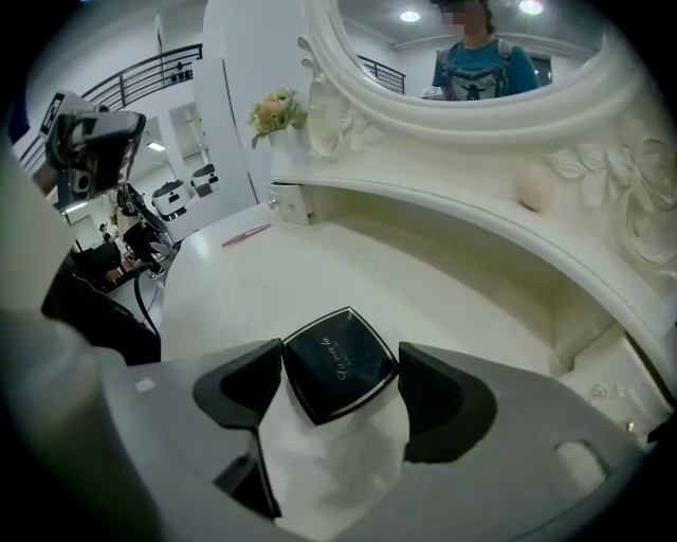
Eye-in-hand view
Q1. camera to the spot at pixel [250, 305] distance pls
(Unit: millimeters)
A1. 163 mm

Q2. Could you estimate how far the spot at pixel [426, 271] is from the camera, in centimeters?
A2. 17.2 cm

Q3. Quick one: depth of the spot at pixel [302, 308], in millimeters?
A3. 154 mm

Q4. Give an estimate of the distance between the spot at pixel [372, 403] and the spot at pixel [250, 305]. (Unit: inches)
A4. 6.0 in

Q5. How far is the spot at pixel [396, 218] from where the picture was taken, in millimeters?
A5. 268 mm

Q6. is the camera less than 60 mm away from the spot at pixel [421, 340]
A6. No

